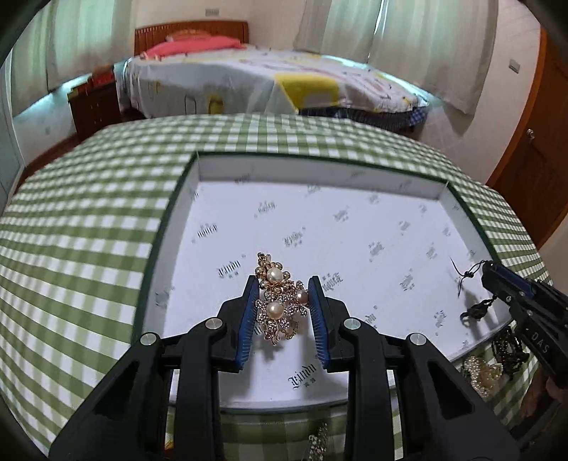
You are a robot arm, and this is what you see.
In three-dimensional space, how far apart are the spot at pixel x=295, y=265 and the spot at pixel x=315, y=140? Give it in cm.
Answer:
21.0 centimetres
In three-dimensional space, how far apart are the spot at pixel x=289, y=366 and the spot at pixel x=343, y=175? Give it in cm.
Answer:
19.2 centimetres
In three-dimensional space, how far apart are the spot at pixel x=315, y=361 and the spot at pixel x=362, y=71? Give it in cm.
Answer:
152.9 centimetres
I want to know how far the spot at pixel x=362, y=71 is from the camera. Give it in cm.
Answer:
107.3 centimetres
